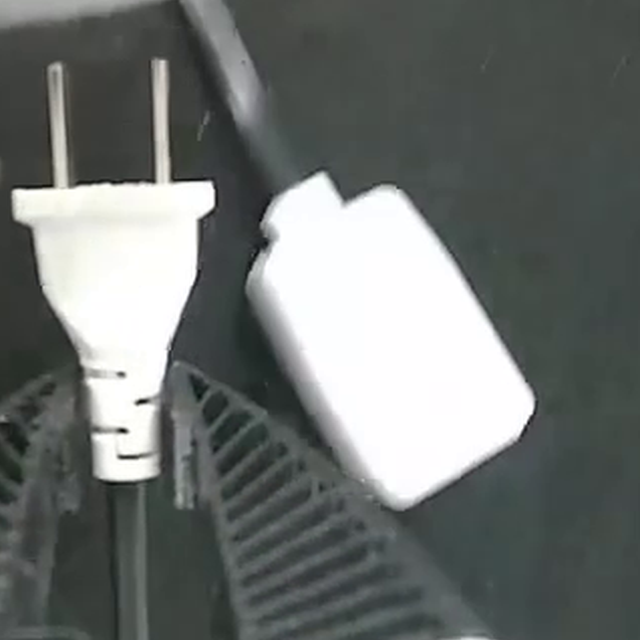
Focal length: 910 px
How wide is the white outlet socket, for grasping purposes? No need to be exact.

35 millimeters

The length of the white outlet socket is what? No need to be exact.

57 millimeters

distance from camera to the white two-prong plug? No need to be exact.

111 millimeters

